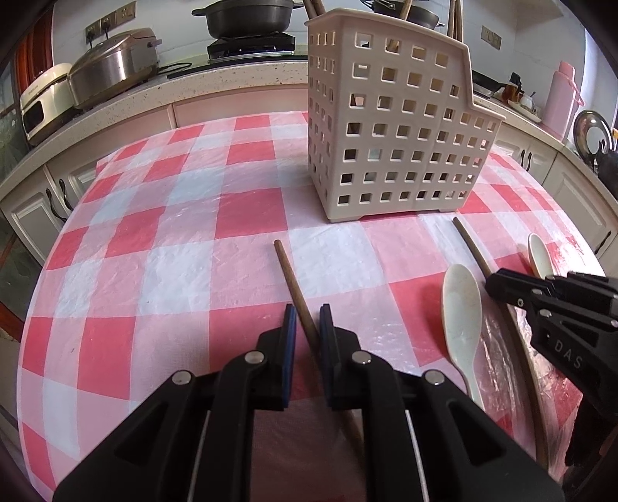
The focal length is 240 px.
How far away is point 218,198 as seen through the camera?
0.666 feet

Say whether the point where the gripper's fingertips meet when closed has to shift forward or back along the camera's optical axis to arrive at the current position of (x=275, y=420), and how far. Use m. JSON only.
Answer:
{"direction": "back", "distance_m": 0.034}

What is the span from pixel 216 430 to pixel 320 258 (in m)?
0.129

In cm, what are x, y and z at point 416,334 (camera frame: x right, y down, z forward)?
(6.4, 4.8, 12.6)

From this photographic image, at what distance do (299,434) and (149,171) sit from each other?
322mm

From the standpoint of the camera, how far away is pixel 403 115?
0.118 meters

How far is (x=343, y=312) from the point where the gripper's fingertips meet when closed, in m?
0.022

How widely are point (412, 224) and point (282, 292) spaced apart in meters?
0.122

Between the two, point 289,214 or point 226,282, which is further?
point 289,214

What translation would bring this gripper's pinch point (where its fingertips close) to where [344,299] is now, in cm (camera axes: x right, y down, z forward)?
(2.2, -0.8, 1.2)

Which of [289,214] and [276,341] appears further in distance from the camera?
[289,214]

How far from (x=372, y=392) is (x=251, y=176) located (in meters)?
0.218

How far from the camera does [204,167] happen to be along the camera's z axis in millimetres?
243

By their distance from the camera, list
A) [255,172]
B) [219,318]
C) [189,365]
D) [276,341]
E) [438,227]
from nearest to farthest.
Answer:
[276,341] < [189,365] < [219,318] < [438,227] < [255,172]

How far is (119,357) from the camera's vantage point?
0.349ft

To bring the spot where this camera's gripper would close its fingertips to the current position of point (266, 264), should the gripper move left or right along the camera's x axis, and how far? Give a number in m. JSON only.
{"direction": "left", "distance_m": 0.028}

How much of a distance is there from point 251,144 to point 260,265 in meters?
0.197

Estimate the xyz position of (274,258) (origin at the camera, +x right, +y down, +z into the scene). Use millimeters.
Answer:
(-23, 3, 161)

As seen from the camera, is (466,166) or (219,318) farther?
(466,166)

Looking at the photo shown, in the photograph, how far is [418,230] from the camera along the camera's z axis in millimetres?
182

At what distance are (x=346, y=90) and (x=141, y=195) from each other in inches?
9.24

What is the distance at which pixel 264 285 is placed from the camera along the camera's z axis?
14.7 centimetres

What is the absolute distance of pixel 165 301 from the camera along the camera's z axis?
0.136 meters

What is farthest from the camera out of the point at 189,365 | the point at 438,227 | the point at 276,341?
the point at 438,227

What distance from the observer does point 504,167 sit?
30.8cm

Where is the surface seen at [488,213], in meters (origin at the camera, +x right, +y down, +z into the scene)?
(0.201, -0.046, 0.207)

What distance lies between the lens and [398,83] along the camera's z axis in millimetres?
101
